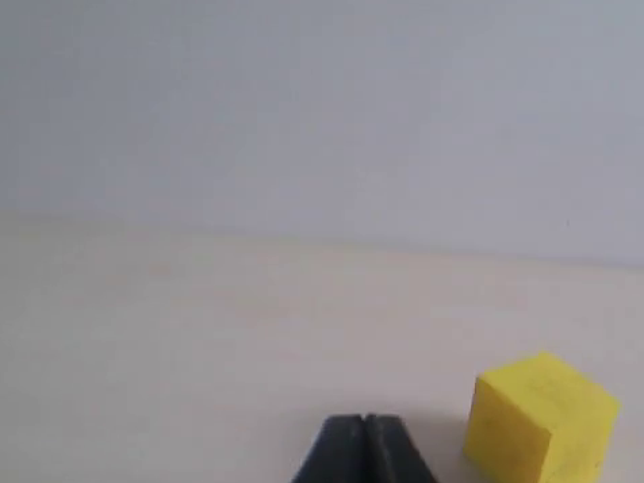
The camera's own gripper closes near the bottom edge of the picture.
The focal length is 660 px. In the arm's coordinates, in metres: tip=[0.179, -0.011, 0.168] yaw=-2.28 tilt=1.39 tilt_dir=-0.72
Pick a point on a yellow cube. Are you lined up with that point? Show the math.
Yellow cube: at (540, 428)
Where the gripper would land if it went straight down: below the image
Offset right in the image ≈ 0.108 m
Offset up in the image ≈ 0.190 m
Image right, in the arm's axes = (cos(yaw), sin(yaw)) = (cos(-2.28), sin(-2.28)) = (-0.651, -0.759)
Image up, in the arm's axes = (-sin(yaw), cos(yaw)) = (0.759, -0.651)
Move = offset right × image right + offset up × image up = 0.108 × (-0.651, -0.759) + 0.190 × (0.759, -0.651) = (0.074, -0.206) m
New position = tip + move = (0.179, -0.011) + (0.074, -0.206) = (0.253, -0.217) m
Length of the move = √(0.074² + (-0.206)²) = 0.219 m
Lined up (within 0.02 m)? 0.219 ≥ 0.02, so no
